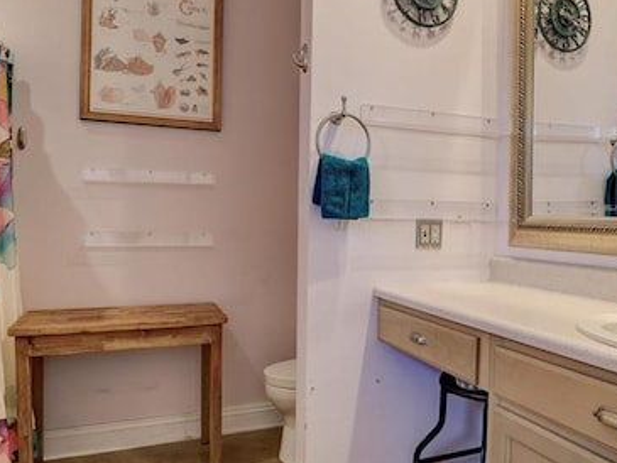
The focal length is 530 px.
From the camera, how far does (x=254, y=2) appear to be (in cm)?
269

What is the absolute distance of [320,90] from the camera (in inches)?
69.1

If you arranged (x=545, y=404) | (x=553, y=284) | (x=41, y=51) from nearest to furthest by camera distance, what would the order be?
(x=545, y=404) → (x=553, y=284) → (x=41, y=51)

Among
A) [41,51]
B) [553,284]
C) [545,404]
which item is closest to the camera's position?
[545,404]

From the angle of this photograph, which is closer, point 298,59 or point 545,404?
point 545,404

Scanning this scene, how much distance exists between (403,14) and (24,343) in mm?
1878

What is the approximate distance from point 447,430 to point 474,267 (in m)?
0.63

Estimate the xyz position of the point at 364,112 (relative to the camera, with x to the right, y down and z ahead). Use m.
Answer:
(0.19, -0.41, 1.81)

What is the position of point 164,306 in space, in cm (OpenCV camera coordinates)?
(-67, 36, 252)

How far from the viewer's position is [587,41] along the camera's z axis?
1.74 m

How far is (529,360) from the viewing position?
3.82 feet

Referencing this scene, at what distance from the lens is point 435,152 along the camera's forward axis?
1912mm

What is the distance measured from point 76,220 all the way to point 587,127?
214 cm

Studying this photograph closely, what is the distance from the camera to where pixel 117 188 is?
8.19 feet

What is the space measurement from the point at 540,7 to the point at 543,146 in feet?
1.62

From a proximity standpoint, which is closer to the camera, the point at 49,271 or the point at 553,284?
the point at 553,284

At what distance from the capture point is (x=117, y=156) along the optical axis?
2.49 meters

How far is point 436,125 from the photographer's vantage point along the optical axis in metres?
1.90

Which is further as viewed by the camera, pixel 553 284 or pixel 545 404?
pixel 553 284

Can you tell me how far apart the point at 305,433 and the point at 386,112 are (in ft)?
3.76

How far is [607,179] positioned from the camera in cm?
162

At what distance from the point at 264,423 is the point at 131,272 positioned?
1035 mm

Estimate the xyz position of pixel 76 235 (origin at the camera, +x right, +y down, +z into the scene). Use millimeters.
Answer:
(-1053, 20, 2452)
